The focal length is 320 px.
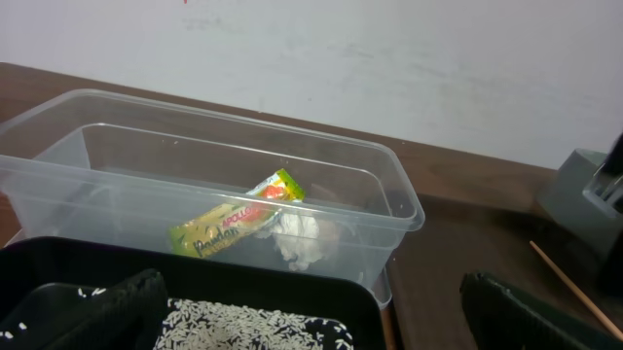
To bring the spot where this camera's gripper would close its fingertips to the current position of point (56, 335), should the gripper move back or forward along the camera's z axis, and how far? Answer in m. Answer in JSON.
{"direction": "back", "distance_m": 0.036}

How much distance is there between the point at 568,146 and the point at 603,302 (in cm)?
41.0

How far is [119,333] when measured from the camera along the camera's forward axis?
0.078 m

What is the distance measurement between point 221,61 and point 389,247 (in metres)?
0.452

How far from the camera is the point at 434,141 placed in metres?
0.633

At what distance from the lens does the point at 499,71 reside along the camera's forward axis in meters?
0.563

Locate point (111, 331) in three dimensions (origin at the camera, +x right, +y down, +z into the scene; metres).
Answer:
(-0.048, 0.037, 0.073)

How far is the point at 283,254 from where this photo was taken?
9.83 inches

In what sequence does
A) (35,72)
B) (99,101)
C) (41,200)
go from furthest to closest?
(35,72) > (99,101) > (41,200)

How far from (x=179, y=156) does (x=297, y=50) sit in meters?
0.303

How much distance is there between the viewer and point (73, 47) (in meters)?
0.538

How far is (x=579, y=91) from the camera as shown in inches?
23.06

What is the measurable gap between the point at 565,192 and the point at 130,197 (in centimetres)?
60.0

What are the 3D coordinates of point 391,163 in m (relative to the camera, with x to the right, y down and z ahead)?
(0.076, -0.012, 0.310)

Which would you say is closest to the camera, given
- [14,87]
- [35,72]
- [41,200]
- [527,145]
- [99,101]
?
[41,200]

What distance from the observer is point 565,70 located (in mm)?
565

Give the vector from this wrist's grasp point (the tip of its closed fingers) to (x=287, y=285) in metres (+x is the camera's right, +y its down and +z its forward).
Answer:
(-0.020, 0.052, 0.152)

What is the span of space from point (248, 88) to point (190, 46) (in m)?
0.118

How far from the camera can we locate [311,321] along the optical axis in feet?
0.842

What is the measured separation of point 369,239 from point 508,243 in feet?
0.882

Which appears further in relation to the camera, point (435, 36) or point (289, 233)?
point (435, 36)

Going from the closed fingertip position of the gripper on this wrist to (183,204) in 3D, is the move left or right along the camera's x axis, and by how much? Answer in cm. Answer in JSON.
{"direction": "left", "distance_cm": 9.0}

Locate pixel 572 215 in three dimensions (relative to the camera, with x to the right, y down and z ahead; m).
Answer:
(0.396, 0.061, 0.479)

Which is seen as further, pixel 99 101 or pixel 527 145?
pixel 527 145

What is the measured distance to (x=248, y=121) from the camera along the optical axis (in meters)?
0.320

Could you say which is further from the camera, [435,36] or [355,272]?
[435,36]

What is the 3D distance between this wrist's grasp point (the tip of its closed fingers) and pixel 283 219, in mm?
134
